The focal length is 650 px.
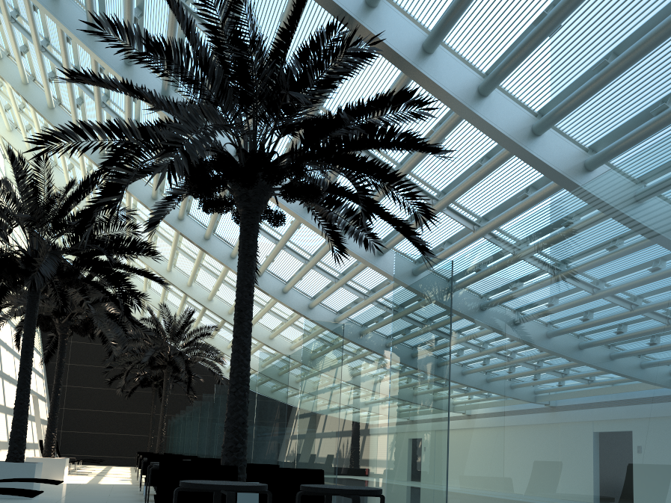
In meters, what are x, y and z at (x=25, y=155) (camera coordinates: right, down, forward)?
(-11.63, -3.52, 25.49)

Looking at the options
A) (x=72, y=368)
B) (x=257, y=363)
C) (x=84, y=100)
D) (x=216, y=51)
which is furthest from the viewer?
(x=72, y=368)

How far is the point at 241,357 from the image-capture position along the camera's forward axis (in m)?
7.95

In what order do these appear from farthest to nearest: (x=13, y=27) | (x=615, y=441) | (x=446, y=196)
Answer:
(x=13, y=27) > (x=446, y=196) > (x=615, y=441)

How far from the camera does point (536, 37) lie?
8319 mm

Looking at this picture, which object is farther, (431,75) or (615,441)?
(431,75)

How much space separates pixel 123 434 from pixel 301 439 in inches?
1222

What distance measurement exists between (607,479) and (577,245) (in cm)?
135

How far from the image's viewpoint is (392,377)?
4.93 metres

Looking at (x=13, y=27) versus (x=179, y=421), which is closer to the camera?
(x=13, y=27)

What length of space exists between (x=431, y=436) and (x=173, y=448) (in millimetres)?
25553

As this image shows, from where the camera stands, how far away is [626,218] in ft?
11.4

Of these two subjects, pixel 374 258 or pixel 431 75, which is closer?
pixel 431 75

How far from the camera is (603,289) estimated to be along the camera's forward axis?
3.55m

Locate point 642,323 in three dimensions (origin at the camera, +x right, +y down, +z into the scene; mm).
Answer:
(1527, 356, 3221)

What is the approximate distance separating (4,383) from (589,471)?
22641 mm

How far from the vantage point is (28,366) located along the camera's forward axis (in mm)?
12453

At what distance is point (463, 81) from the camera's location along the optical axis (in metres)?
9.49

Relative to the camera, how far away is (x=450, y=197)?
39.1ft

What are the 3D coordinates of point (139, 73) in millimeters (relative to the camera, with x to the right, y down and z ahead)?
(-4140, -3686, 14659)

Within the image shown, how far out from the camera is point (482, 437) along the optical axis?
4.45m

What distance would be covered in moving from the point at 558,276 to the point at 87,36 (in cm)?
1321

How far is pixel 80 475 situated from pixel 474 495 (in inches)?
805
